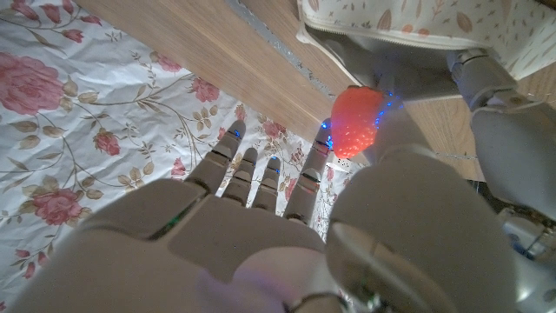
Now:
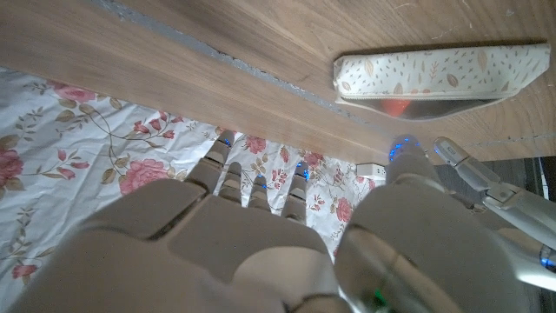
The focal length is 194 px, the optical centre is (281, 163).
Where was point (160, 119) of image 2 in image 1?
[61, 8]
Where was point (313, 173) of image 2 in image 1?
[269, 144]
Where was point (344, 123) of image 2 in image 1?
[306, 89]
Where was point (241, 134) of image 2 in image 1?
[188, 72]
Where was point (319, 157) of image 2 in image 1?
[280, 129]
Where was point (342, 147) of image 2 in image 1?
[305, 123]
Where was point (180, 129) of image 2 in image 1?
[94, 35]
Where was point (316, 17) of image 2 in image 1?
out of view
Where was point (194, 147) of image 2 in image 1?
[113, 66]
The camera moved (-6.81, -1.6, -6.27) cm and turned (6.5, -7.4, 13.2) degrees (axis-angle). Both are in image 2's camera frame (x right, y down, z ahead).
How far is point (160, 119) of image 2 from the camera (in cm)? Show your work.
Match in image 1: (61, 8)
Lens distortion: small, but non-square pixels can throw off triangulation
Depth by eye: about 42.3 cm
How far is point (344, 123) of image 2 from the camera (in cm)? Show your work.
Match in image 1: (306, 89)
Lens distortion: small, but non-square pixels can throw off triangulation
Depth by eye: about 40.6 cm
